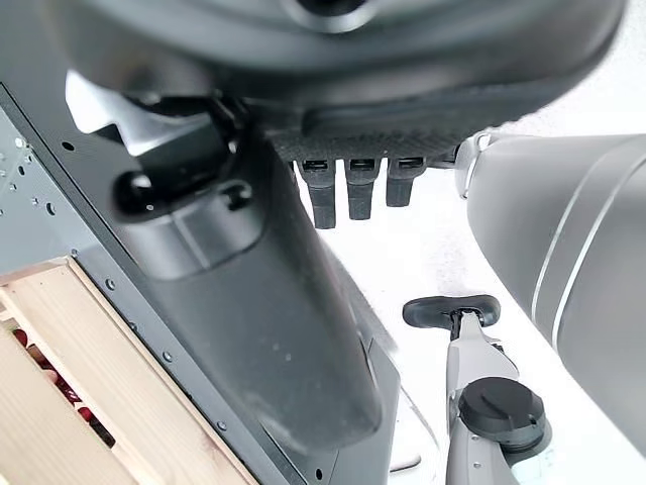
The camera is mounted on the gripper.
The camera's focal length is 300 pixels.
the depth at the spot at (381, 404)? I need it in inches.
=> 3.9
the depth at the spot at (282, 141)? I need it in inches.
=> 2.6
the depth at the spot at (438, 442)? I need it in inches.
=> 28.9
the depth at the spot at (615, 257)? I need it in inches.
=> 5.0
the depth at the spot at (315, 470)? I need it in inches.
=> 14.8
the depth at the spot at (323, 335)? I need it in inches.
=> 2.9
